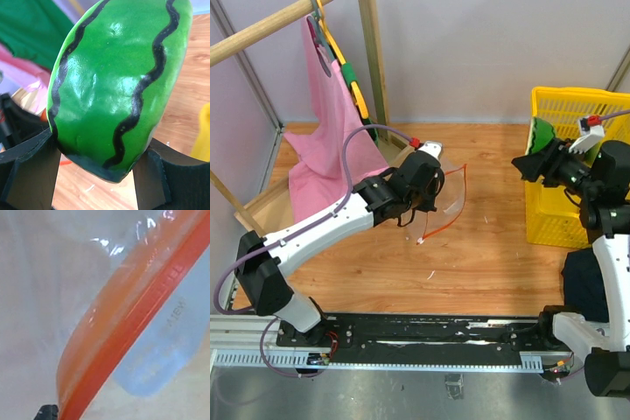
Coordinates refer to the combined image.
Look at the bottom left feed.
**what is distance of the spot at pixel (113, 410) to the camera
Give it in millimeters. Answer in JSON.**
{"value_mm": 348}

**what is distance of the spot at pixel (111, 210) to the camera
Give it in millimeters. Answer in JSON.**
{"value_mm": 342}

**what is distance of the spot at pixel (86, 362) to the camera
Give it in millimeters. Answer in JSON.**
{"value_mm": 106}

**what is distance of the spot at pixel (110, 227) to the camera
Give it in millimeters. Answer in JSON.**
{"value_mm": 342}

**what is distance of the spot at pixel (17, 345) to the camera
Give it in millimeters. Answer in JSON.**
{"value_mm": 334}

**what is distance of the spot at pixel (10, 250) to the camera
Give it in millimeters. Answer in JSON.**
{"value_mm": 333}

**What's the depth of the spot at pixel (80, 398) in this frame, in millimeters? Answer in JSON.**
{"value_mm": 106}

